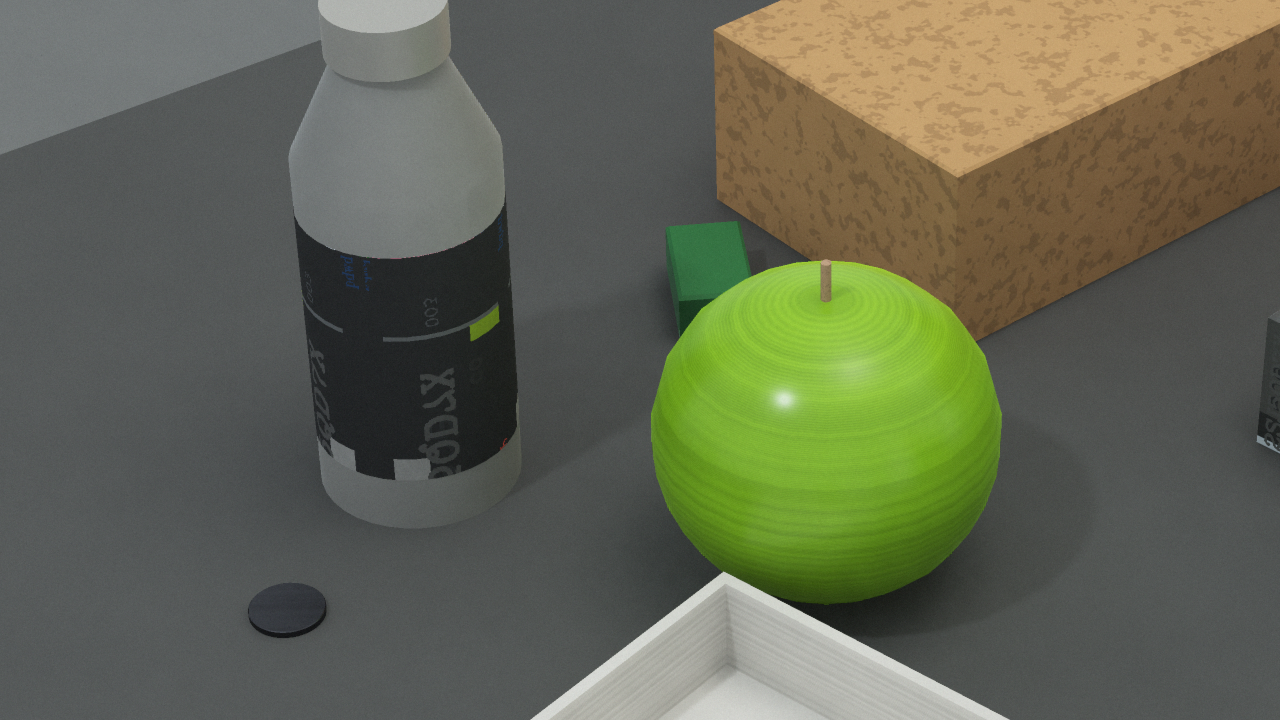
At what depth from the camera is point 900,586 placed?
82.0 cm

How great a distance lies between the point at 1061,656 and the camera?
0.821 m

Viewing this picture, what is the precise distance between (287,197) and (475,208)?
0.180m

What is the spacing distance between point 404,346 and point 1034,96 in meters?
0.191

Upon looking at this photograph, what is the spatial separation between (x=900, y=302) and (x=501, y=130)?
23.6cm

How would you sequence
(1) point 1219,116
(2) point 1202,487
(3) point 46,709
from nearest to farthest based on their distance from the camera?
(3) point 46,709
(2) point 1202,487
(1) point 1219,116

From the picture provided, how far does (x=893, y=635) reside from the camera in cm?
82.9

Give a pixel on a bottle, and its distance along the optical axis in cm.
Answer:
(405,272), 82.3 cm

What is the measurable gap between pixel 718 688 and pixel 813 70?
19.6cm

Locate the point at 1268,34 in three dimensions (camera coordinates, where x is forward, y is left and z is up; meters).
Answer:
(0.944, -0.169, 0.088)

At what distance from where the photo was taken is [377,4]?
80.8cm

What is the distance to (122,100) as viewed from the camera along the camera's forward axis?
2.629 m

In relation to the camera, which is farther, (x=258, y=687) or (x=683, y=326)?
(x=683, y=326)

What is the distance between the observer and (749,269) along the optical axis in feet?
3.054

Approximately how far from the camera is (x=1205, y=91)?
938 mm

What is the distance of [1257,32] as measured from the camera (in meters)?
0.941

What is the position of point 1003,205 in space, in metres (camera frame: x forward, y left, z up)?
(0.905, -0.094, 0.040)

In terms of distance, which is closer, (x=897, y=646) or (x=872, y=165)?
(x=897, y=646)
